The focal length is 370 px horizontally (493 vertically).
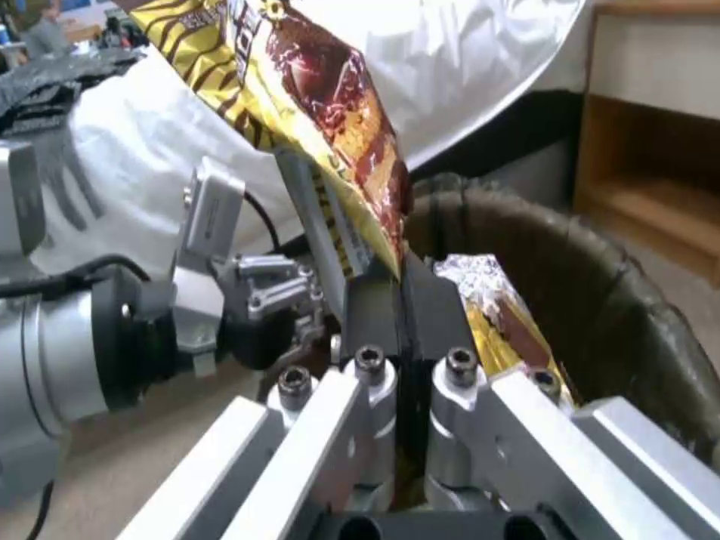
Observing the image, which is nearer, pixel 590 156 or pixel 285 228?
pixel 285 228

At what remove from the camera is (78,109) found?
55.0cm

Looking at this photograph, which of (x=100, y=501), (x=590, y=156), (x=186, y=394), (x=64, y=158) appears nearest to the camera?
(x=64, y=158)

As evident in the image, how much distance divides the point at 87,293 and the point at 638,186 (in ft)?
4.12

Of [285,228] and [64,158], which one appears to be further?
[285,228]

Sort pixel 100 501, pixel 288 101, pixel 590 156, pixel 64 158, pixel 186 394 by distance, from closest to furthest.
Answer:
pixel 288 101, pixel 64 158, pixel 100 501, pixel 186 394, pixel 590 156

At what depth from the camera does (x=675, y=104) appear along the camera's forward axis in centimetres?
77.7

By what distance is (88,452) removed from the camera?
74.9 centimetres

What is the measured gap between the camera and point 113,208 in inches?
22.45

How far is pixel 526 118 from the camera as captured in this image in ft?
3.02

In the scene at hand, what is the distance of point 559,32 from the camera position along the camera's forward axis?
75.4 centimetres

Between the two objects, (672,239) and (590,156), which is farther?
(590,156)

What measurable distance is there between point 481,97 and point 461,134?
6.8cm

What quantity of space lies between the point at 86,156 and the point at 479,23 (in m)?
0.71

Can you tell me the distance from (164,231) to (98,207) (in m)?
0.09

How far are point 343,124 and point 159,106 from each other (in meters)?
0.56

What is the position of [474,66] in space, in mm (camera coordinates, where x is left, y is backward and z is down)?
(-227, -733, -305)

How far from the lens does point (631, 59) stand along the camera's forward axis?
830 millimetres

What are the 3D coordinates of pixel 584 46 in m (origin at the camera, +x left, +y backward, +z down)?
(-0.565, -0.918, -0.423)

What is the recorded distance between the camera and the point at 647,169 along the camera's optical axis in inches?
42.24

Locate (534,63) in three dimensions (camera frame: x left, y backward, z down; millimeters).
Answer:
(-362, -759, -322)

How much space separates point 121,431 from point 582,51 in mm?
1271

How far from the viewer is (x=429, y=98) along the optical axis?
716mm
